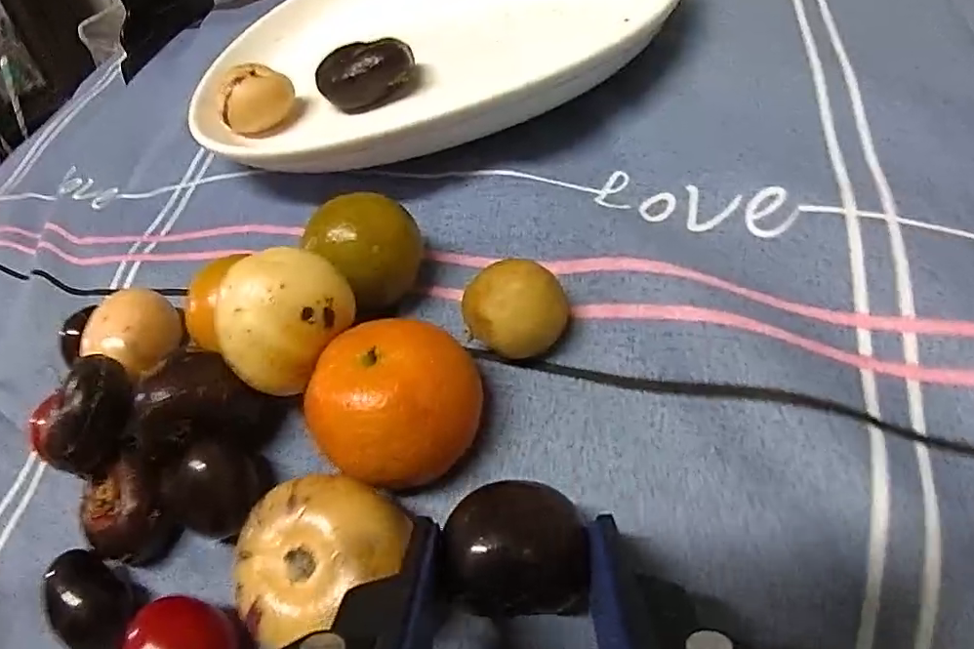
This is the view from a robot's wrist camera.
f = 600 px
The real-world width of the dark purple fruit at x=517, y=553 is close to twenty-eight millimetres.
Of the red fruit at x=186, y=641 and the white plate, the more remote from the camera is the white plate.
